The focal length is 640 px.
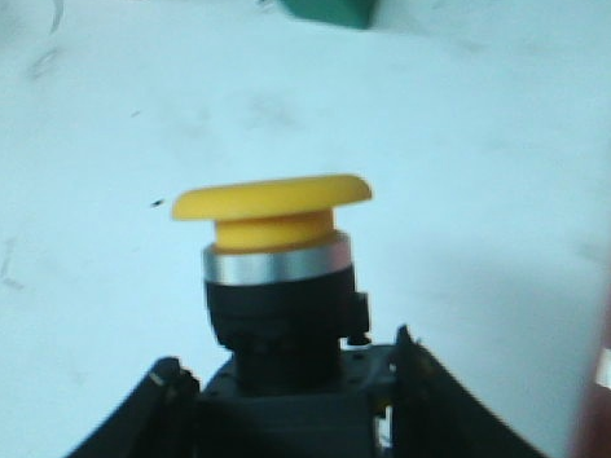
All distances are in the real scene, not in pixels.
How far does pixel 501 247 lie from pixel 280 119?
0.454ft

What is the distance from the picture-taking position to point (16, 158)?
0.42m

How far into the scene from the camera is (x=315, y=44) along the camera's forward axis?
1.180 feet

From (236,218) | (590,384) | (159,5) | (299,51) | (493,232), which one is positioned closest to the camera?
(236,218)

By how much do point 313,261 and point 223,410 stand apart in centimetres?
2.8

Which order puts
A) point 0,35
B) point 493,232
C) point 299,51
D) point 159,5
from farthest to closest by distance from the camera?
point 0,35 > point 159,5 > point 299,51 > point 493,232

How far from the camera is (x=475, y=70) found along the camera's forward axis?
32.7 cm

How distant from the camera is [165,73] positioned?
39.1 cm

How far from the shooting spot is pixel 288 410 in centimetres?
10.0

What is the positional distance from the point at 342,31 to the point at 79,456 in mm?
311

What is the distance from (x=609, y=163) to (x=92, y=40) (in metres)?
0.31

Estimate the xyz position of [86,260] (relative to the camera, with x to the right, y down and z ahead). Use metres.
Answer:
(-0.135, 0.020, 0.389)

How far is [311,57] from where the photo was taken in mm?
359

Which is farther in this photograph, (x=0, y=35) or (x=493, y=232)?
(x=0, y=35)

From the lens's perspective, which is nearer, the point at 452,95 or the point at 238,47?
the point at 452,95

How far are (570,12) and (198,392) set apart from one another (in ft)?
0.94

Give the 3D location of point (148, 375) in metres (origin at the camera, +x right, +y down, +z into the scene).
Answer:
(-0.026, 0.024, 0.104)

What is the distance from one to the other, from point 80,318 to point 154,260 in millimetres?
60

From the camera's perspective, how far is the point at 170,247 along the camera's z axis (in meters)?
0.37

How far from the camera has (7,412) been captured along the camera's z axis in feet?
1.28

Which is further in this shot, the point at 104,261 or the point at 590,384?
the point at 104,261

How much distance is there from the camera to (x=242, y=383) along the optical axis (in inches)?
4.18

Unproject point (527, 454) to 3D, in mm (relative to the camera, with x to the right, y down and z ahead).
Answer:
(27, 28, 80)
